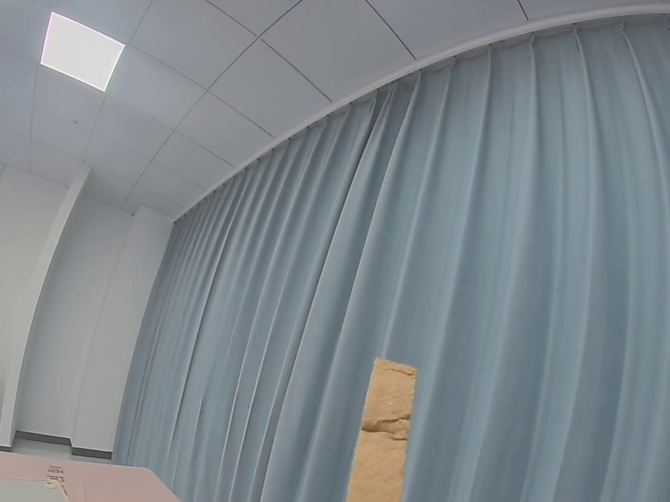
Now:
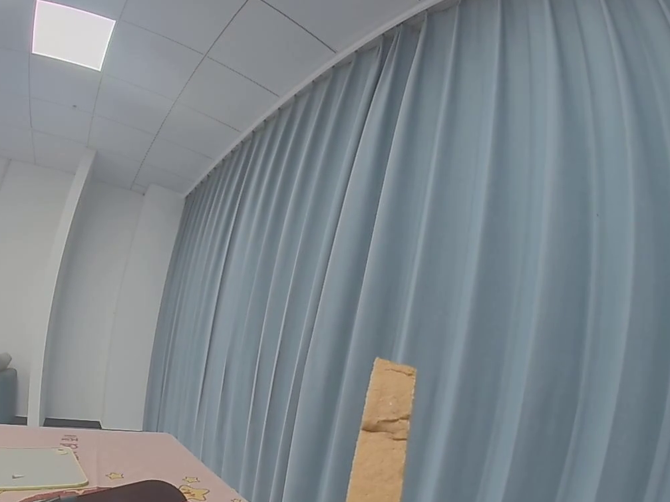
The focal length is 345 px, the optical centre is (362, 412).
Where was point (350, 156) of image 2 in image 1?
[337, 210]
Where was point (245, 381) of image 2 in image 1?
[222, 416]
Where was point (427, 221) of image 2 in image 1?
[403, 285]
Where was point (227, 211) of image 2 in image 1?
[215, 244]
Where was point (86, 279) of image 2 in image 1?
[68, 294]
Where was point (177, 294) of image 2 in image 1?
[158, 319]
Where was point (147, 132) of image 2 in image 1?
[143, 156]
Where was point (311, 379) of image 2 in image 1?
[286, 423]
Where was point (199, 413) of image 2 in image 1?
[173, 441]
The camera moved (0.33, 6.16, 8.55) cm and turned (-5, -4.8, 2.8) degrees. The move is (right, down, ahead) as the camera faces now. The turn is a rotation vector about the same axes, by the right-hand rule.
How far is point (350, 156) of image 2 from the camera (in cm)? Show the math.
Match in image 1: (337, 210)
Lens distortion: too large to triangulate
Depth ≈ 126.6 cm
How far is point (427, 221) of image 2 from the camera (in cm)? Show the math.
Match in image 1: (403, 285)
Lens distortion: too large to triangulate
Depth ≈ 96.4 cm
